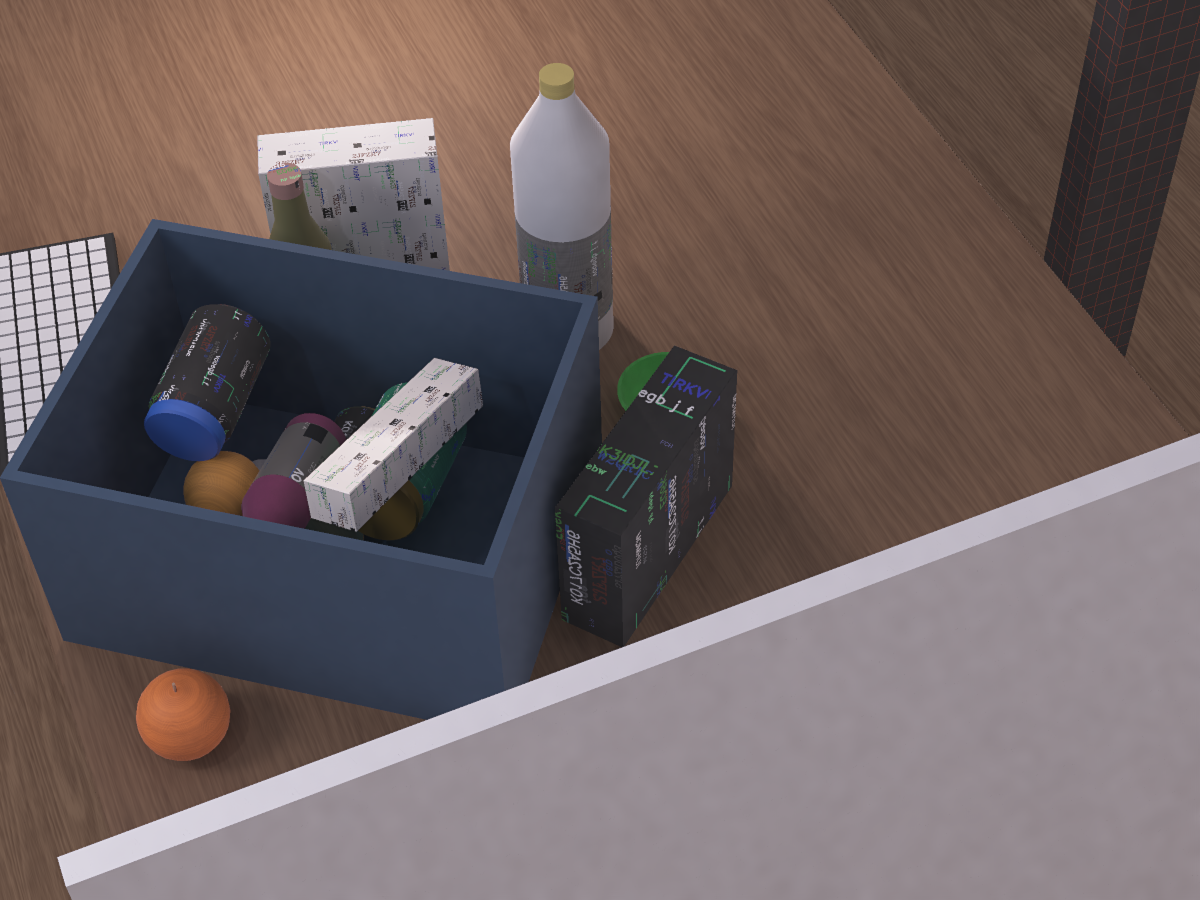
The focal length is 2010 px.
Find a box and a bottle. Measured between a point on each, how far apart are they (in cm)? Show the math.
Box: pixel (646, 495), depth ≈ 161.8 cm
Bottle: pixel (291, 470), depth ≈ 166.2 cm
Gap in the image plane ≈ 29.3 cm
Depth gap = 166.2 − 161.8 = 4.4 cm
Total distance = √(gap in the image plane² + depth gap²) = √(29.3² + 4.4²) = 29.6 cm
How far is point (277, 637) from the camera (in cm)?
163.3
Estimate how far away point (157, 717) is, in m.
1.604
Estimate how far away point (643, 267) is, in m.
2.009
